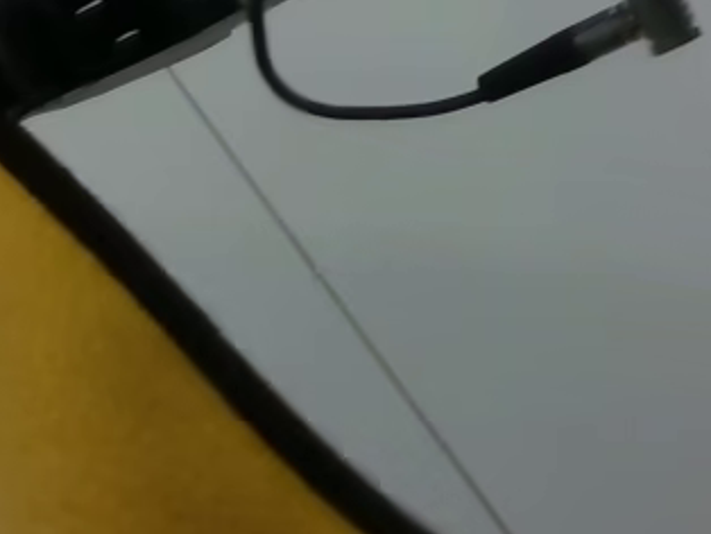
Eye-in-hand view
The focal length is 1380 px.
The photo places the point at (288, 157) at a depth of 25.3 inches.
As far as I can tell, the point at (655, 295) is 25.7 inches from the camera.
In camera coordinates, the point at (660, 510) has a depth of 23.1 inches.
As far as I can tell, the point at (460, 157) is 26.5 inches from the camera.
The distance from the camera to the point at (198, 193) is 24.2 inches.
